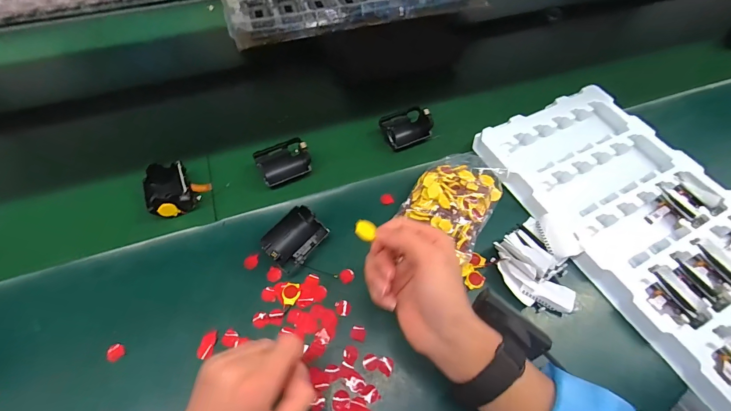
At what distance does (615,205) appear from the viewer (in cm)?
44.5

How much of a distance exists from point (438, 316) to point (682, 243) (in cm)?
35.6

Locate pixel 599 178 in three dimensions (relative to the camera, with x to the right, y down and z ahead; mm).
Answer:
(328, -38, 485)

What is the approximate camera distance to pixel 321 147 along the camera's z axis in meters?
0.53

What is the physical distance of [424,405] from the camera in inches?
13.12

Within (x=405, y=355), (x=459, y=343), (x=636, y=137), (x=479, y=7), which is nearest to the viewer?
(x=459, y=343)

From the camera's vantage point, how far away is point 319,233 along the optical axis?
41.7cm

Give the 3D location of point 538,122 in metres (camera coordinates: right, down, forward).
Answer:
(0.260, -0.124, 0.520)

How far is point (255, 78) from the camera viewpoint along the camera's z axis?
671 millimetres

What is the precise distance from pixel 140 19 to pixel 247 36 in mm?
349

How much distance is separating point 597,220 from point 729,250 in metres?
0.19

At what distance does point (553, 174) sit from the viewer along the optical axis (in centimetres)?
47.4

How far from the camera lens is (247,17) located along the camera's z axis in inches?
24.98

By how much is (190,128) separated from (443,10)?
554 millimetres

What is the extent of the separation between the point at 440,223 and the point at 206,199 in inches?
12.40

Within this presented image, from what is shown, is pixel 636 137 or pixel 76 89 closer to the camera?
pixel 636 137

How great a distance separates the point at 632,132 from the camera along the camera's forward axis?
0.52 meters

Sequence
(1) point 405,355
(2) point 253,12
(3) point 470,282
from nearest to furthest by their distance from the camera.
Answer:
(1) point 405,355, (3) point 470,282, (2) point 253,12

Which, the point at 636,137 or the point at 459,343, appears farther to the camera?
the point at 636,137

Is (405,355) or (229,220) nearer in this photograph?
(405,355)

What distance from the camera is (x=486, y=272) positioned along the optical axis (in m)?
0.41

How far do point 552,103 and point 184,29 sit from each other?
0.78 meters

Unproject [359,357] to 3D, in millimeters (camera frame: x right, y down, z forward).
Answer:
(-6, 157, 357)
